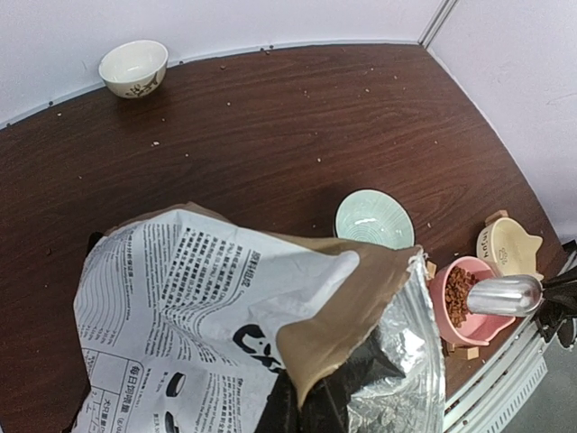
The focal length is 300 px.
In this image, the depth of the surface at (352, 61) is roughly 59.7 cm.
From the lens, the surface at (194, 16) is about 43.8 cm away.
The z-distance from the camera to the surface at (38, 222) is 32.6 cm.
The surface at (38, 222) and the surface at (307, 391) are 45.2 cm apart.
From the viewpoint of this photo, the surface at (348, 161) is 47.7 cm away.
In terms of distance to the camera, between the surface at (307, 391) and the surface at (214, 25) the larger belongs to the surface at (214, 25).
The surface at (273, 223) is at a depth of 40.6 cm.
